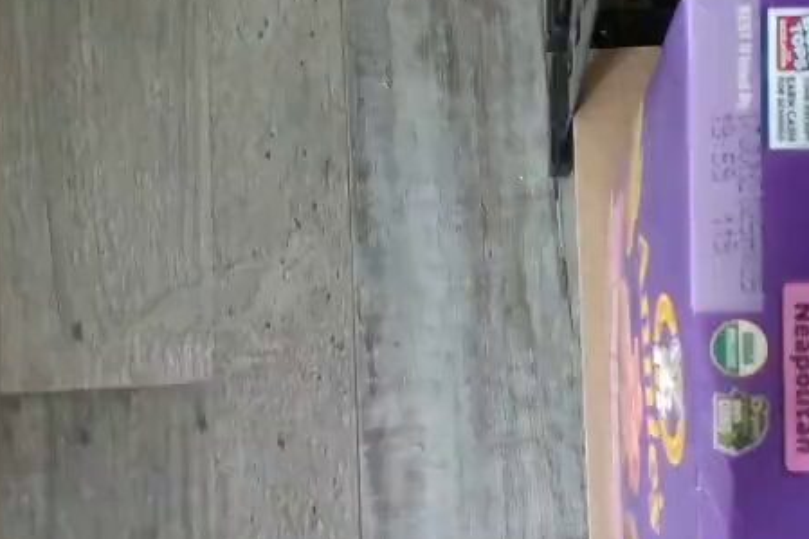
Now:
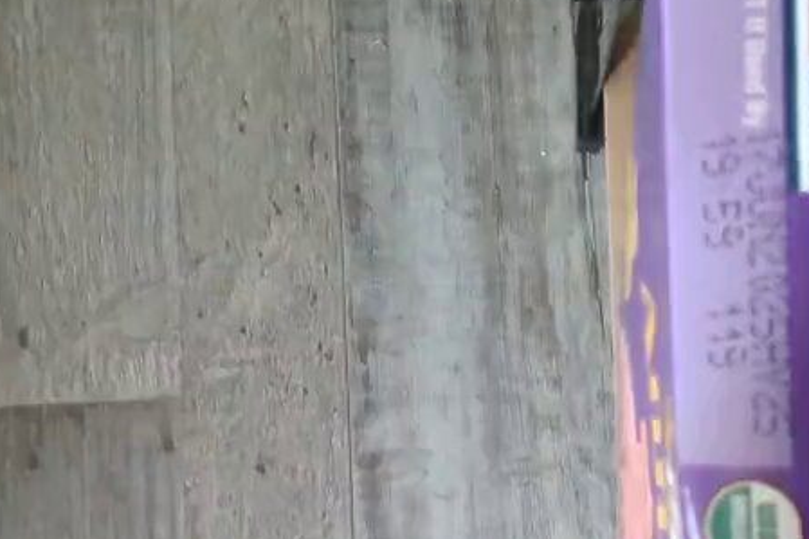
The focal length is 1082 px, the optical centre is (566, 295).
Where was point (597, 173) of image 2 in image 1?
[566, 193]
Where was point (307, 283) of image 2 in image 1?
[322, 285]
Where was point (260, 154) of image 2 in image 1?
[283, 176]
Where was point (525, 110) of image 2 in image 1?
[506, 141]
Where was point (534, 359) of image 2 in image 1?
[514, 349]
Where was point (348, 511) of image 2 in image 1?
[355, 478]
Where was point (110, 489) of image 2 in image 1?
[151, 460]
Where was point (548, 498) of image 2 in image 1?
[526, 467]
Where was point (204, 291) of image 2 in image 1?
[234, 291]
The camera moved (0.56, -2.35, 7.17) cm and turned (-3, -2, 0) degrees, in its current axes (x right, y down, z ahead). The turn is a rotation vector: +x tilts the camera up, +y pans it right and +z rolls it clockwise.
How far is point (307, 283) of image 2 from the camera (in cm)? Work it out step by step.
Same point in image 1: (322, 285)
Lens distortion: small
With the camera's turn undone = (322, 285) rotated by (3, 2, 0) degrees = (361, 229)
Disparity in x = 361 - 307 = 54 px
Pixels from centre = 361 - 566 = -205 px
Depth = (focal length * move right - pixels from centre * move ahead) / disparity = (1082 * 0.56 - (-205) * 7.17) / 54 = (605.92 - (-1469.85)) / 54 = 2075.77 / 54 = 38.4 cm
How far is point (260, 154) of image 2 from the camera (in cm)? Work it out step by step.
Same point in image 1: (283, 176)
Lens distortion: small
With the camera's turn undone = (283, 176) rotated by (3, 2, 0) degrees = (321, 120)
Disparity in x = 321 - 260 = 61 px
Pixels from centre = 321 - 566 = -245 px
Depth = (focal length * move right - pixels from centre * move ahead) / disparity = (1082 * 0.56 - (-245) * 7.17) / 61 = (605.92 - (-1756.65)) / 61 = 2362.57 / 61 = 38.7 cm
